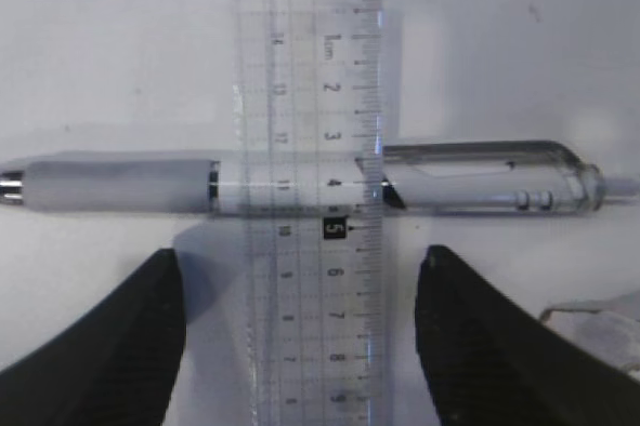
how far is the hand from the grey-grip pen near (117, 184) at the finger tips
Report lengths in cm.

approximately 4 centimetres

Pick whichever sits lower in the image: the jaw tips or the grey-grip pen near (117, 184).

the jaw tips

